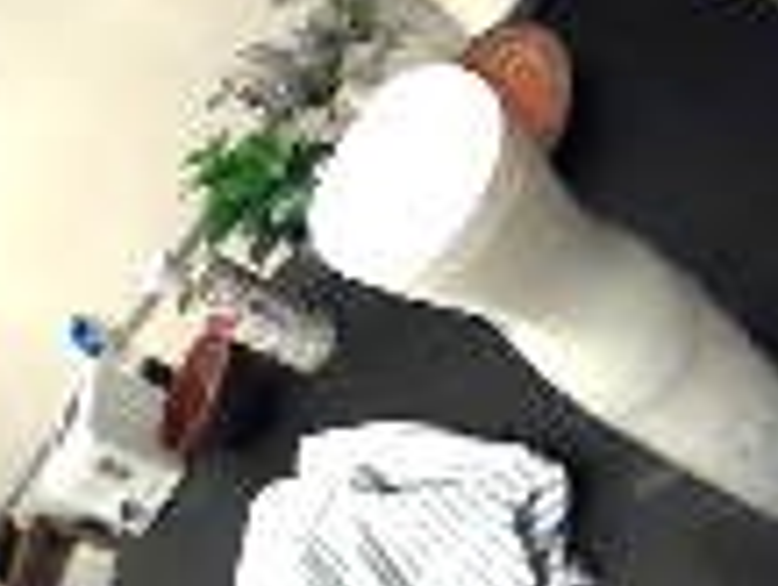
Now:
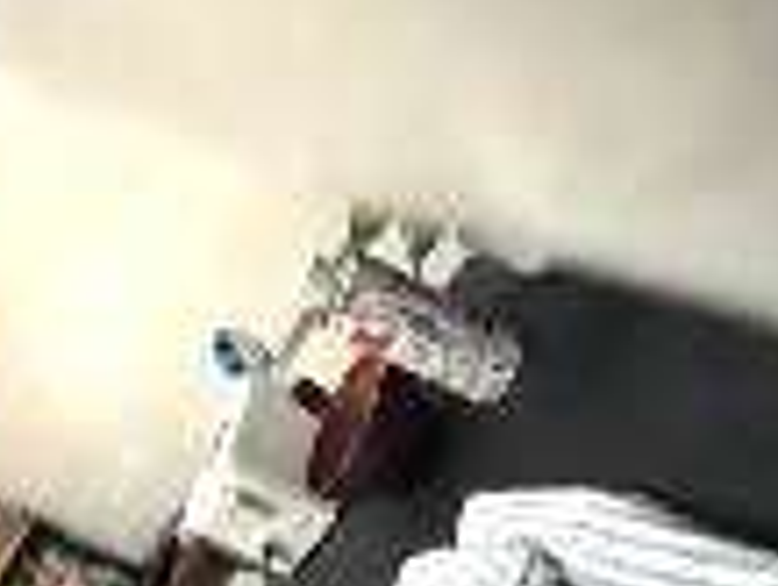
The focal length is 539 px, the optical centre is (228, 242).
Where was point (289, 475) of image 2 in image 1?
[140, 442]
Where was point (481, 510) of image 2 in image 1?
[314, 446]
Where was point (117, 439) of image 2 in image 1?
out of view
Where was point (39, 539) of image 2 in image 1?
out of view
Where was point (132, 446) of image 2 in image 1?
out of view
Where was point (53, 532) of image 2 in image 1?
out of view
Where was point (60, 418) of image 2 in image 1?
out of view
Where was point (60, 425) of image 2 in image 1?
out of view
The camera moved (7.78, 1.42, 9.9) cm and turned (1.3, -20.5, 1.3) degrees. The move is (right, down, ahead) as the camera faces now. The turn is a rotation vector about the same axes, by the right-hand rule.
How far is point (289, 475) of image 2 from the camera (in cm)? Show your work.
In image 1: (140, 442)
Lens distortion: too large to triangulate
Depth ≈ 71.7 cm
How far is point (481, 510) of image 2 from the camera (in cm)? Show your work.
In image 1: (314, 446)
Lens distortion: too large to triangulate
Depth ≈ 34.5 cm
